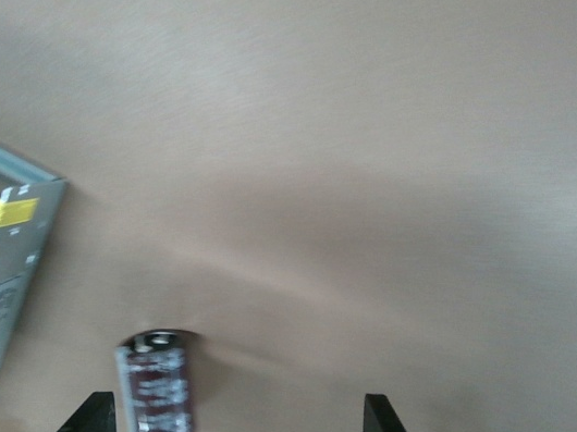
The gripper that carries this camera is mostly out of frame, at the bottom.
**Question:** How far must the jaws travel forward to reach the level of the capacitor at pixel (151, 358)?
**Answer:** 12 millimeters

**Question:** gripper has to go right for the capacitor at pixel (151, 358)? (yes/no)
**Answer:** no

